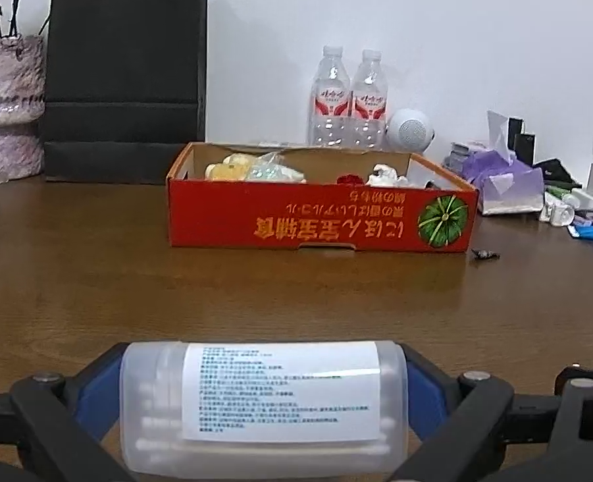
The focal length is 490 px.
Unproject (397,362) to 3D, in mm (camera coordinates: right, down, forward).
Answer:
(28, 33, 129)

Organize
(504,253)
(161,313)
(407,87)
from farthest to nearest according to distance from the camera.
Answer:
1. (407,87)
2. (504,253)
3. (161,313)

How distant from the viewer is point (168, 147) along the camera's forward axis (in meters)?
0.725

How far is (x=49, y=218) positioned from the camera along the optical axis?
0.551m

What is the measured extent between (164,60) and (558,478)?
2.408ft

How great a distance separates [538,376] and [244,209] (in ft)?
1.027

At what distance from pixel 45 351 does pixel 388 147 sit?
0.674m

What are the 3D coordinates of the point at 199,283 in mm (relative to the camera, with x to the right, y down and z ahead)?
(-84, 37, 418)

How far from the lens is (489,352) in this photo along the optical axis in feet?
1.123

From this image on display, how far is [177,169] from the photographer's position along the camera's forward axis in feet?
1.685

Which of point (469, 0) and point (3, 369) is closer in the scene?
point (3, 369)

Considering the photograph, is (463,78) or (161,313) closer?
(161,313)

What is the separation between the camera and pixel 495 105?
2.846ft

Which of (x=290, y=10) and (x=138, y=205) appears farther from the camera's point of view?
(x=290, y=10)

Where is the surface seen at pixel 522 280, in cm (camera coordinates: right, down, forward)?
(23.4, 4.2, 47.0)

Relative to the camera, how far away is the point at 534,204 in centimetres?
67.4

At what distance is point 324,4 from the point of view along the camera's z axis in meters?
0.783

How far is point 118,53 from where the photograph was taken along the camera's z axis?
26.61 inches

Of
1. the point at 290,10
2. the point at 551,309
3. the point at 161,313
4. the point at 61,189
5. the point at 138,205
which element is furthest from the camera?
the point at 290,10

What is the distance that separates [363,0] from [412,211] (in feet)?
1.568

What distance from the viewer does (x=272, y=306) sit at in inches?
15.34

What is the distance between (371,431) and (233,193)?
379 millimetres

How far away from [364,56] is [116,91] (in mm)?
411
